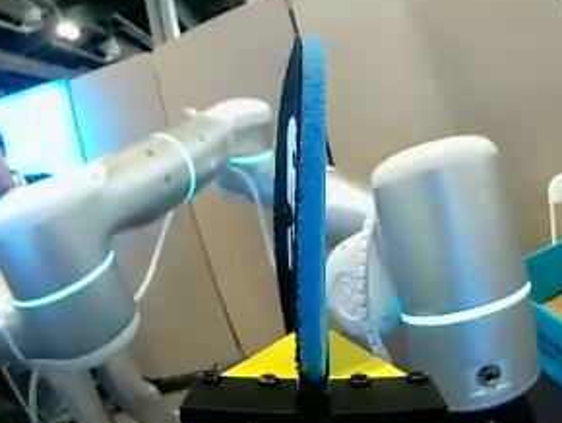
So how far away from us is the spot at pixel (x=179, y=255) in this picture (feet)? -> 7.0
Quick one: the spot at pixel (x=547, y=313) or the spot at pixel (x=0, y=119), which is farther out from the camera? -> spot at pixel (x=0, y=119)
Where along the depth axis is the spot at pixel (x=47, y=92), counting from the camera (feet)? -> 5.4
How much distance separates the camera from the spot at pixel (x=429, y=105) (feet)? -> 5.8
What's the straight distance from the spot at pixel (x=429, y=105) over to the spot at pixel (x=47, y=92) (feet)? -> 5.9
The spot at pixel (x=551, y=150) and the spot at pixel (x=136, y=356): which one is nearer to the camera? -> spot at pixel (x=551, y=150)
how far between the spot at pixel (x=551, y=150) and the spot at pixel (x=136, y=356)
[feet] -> 8.4
